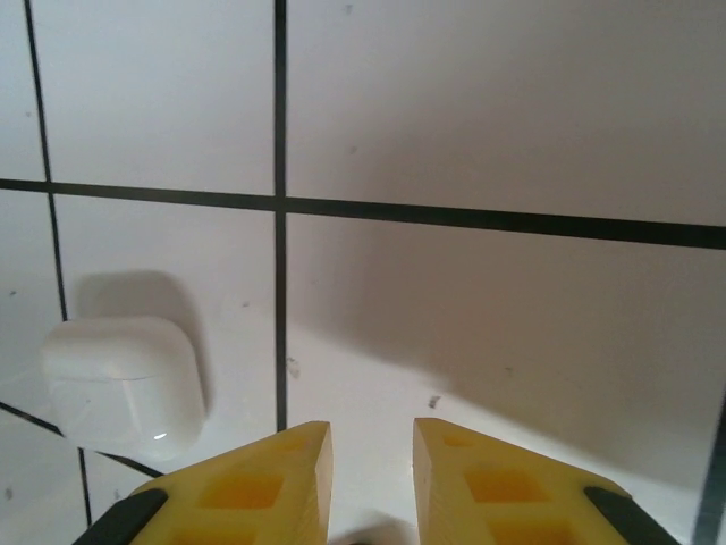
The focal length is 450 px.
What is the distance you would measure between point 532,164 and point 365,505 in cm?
9.6

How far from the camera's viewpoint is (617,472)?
0.091 m

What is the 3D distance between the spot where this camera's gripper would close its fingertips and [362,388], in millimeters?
23

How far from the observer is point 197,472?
0.068 m

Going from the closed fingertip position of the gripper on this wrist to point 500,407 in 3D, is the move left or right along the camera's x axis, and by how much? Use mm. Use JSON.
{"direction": "right", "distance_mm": 29}

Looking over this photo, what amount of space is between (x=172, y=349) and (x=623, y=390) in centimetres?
11.5

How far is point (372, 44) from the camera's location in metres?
0.097

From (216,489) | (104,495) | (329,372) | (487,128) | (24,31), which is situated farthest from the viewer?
(104,495)

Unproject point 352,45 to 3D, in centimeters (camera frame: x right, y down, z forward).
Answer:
(-0.2, -5.1, 9.9)

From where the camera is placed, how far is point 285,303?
0.120 meters

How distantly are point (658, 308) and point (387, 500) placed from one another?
0.263ft

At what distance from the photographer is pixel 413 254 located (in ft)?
0.334

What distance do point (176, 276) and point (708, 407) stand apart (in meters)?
0.135

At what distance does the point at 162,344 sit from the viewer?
128mm

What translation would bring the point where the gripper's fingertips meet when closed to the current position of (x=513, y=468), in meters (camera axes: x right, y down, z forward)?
(0.021, -0.005, -0.024)

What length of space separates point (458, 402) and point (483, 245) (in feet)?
0.121

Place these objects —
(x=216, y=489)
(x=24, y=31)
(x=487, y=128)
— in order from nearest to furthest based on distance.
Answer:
1. (x=216, y=489)
2. (x=487, y=128)
3. (x=24, y=31)

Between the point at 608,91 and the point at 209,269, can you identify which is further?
the point at 209,269

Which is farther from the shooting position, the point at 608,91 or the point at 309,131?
the point at 309,131

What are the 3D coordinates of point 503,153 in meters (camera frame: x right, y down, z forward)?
(0.028, -0.025, 0.089)

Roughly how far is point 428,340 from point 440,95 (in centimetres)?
5.3

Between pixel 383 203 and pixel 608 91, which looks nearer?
pixel 608 91

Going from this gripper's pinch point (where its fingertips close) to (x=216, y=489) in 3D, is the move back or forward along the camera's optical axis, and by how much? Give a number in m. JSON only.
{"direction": "back", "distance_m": 0.026}

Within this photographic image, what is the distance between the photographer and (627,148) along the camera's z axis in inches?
3.15

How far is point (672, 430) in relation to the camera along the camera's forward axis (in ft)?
0.280

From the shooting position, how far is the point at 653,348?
0.276ft

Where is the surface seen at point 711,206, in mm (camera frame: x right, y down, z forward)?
(60, -12, 76)
